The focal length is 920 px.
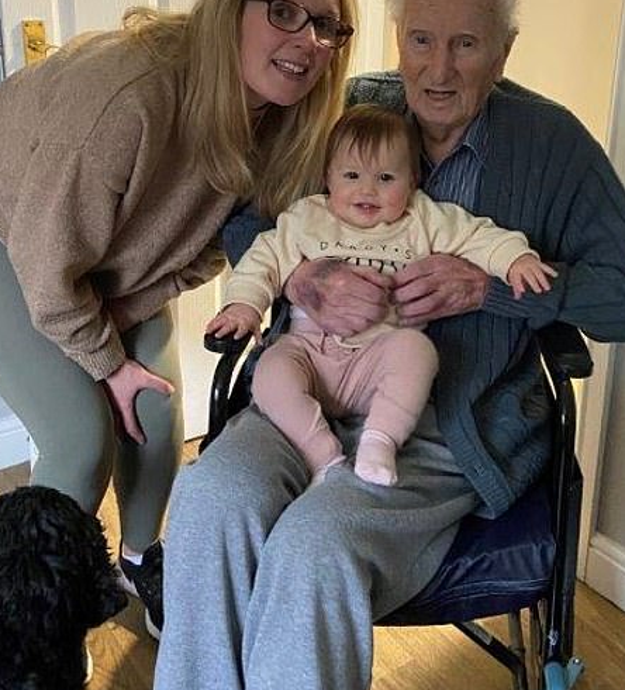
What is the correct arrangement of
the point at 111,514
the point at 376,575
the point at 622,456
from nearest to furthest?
the point at 376,575 → the point at 622,456 → the point at 111,514

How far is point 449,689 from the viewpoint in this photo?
171 cm

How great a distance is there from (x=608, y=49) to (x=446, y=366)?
7.14 feet

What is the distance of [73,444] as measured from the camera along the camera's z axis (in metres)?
1.54

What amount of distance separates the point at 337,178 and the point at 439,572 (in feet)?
2.03

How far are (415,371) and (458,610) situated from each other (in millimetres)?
328

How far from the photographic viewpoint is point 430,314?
1.39 metres

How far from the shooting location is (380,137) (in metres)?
1.41

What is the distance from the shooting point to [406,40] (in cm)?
146

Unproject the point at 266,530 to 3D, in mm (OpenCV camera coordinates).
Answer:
(-59, 240, 1204)

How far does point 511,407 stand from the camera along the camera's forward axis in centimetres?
137

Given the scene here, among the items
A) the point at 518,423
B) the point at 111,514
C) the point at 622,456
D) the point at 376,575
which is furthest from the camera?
the point at 111,514

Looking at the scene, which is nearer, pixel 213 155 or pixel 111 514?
pixel 213 155

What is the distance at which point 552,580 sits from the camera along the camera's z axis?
4.06 feet

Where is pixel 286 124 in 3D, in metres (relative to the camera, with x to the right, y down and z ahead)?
(-0.04, -0.37, 1.53)

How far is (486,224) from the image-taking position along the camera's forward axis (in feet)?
4.66

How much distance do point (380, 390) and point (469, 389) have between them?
14cm

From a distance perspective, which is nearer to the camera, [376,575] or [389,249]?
[376,575]

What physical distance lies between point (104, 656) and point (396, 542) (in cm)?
84

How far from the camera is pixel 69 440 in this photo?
60.3 inches

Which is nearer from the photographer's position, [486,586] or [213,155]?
[486,586]

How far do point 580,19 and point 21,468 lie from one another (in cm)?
229

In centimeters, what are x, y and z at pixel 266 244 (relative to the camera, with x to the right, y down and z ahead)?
(-7, -16, 148)
